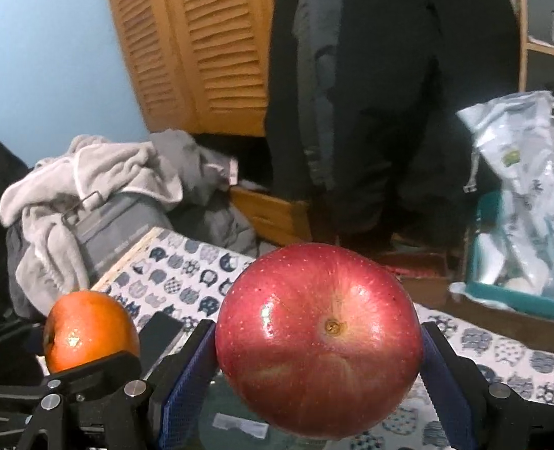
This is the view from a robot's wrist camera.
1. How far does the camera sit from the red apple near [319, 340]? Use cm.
Somewhere near 8.4 centimetres.
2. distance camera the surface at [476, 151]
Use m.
Looks like 0.408 metres.
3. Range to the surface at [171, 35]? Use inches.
It's roughly 31.1 inches from the lens.
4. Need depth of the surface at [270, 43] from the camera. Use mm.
Close to 589 millimetres.
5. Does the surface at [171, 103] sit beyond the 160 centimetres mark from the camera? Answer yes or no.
No.
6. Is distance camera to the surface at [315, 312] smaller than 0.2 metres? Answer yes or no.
Yes.
